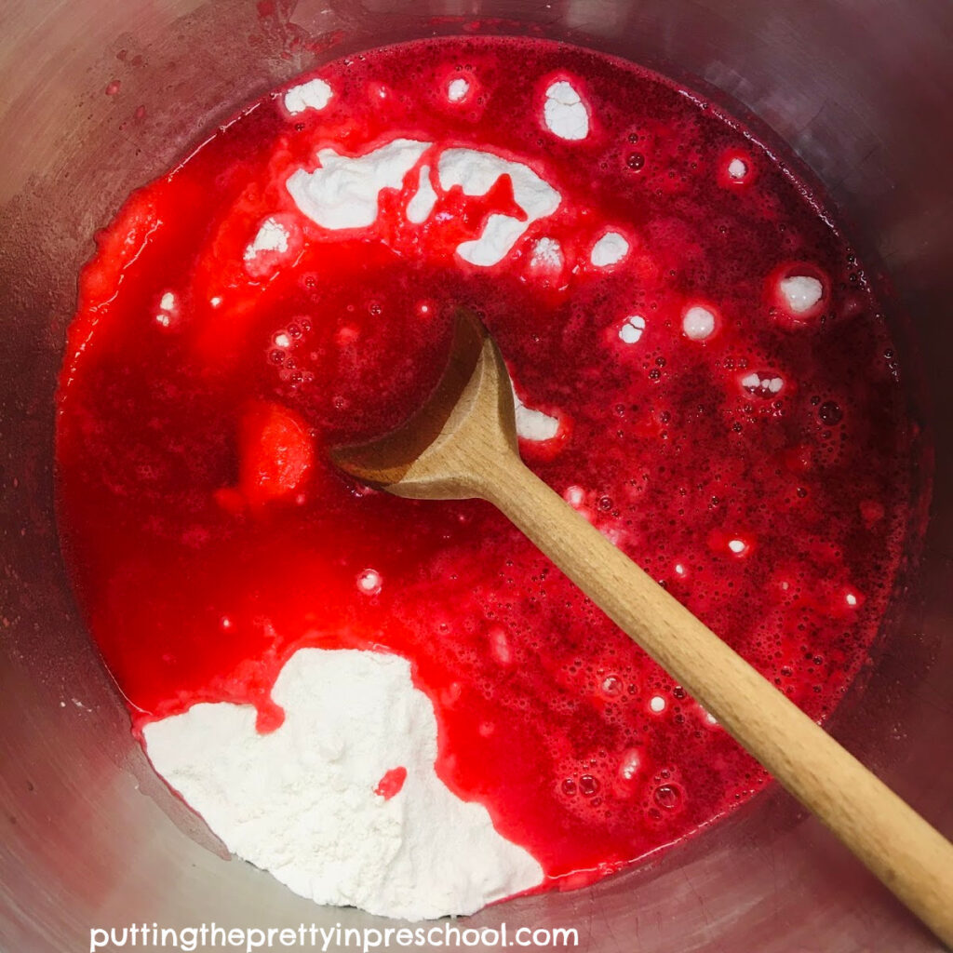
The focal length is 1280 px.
Work out how far the white flour pile at x=335, y=795 is from the surface at x=551, y=214. Use cm. Digits only.
Answer: 17.1
How long would a straight line from the surface at x=830, y=655 to the red liquid mixture at x=624, y=449 be? Use cm. Digits only.
Answer: 8.4
Calculate the distance from the surface at x=476, y=178 to the surface at x=501, y=733. Use cm. Digits only.
Answer: 15.5
